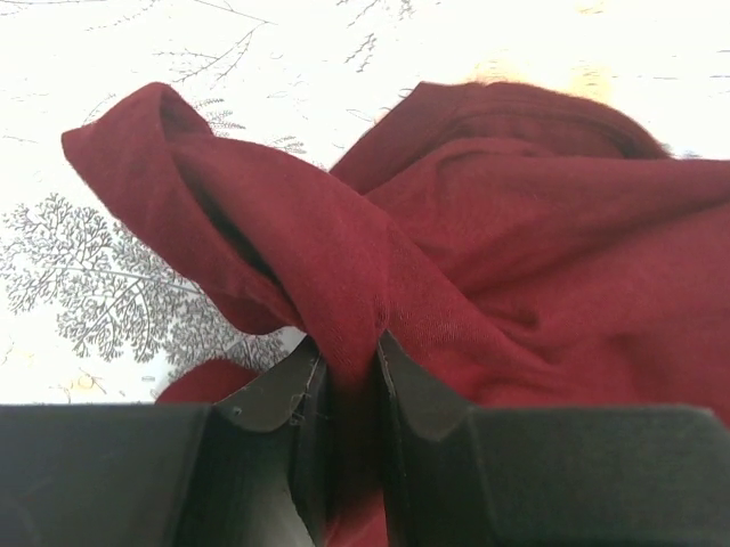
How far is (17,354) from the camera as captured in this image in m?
0.200

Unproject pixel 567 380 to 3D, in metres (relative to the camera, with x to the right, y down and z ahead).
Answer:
(0.100, 0.048, 0.209)

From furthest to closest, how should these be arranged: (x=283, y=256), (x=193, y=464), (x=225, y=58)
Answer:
(x=225, y=58)
(x=283, y=256)
(x=193, y=464)

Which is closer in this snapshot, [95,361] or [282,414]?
[282,414]

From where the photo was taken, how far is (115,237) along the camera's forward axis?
7.63 inches

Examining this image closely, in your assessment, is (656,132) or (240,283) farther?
(656,132)

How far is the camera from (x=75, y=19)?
0.176m

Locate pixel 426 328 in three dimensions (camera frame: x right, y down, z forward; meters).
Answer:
(0.029, 0.021, 0.186)

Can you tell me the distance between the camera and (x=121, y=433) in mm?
32

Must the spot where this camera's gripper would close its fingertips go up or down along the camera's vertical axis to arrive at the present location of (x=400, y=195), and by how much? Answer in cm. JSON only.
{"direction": "up", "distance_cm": 5.3}

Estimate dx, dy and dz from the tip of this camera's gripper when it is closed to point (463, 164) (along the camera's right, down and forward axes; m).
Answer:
(0.047, -0.066, 0.042)

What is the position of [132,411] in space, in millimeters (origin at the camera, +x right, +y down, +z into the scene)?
(-17, 10, 34)

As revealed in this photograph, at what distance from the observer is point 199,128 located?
0.178 meters

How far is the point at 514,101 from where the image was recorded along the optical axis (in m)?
0.193

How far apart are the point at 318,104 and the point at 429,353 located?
116 millimetres

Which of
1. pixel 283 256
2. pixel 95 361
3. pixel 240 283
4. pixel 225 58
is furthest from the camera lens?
pixel 95 361

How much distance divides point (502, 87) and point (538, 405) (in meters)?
0.146

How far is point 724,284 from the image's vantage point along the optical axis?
0.197 meters

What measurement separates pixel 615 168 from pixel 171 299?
0.661 ft

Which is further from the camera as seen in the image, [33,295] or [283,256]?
[33,295]

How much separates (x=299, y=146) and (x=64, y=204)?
0.104 m

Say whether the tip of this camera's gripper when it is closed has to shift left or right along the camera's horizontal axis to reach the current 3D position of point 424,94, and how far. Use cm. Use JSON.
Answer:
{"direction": "right", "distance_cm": 3.1}

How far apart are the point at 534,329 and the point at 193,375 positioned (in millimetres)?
157

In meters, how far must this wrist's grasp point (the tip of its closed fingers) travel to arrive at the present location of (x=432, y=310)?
0.050

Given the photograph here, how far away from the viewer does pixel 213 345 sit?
207 mm

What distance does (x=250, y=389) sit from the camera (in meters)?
0.088

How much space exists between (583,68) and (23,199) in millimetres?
249
